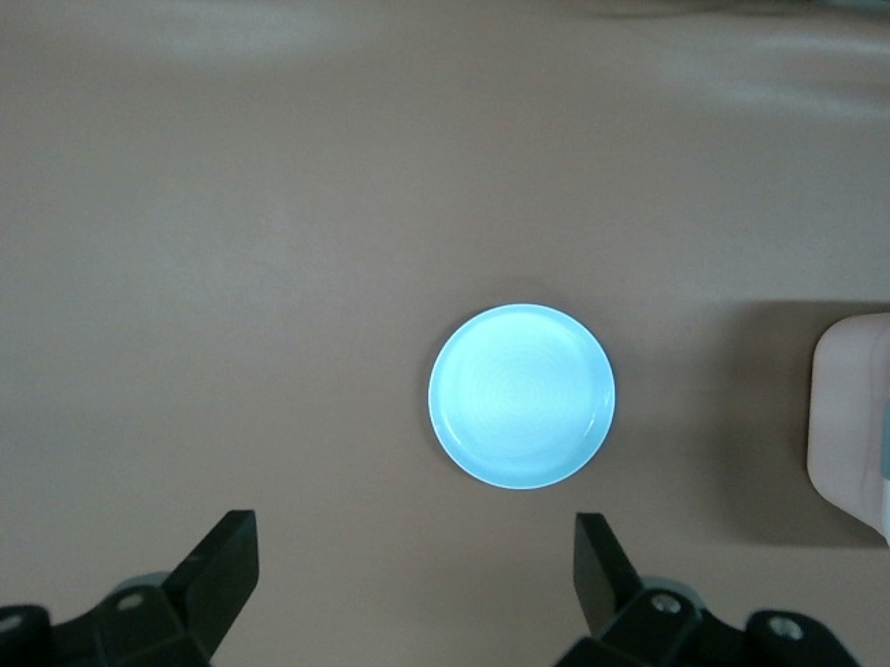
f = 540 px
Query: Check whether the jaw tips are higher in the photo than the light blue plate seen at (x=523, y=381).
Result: No.
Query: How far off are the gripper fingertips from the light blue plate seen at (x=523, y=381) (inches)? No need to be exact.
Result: 16 in.
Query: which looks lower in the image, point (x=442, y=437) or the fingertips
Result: The fingertips.
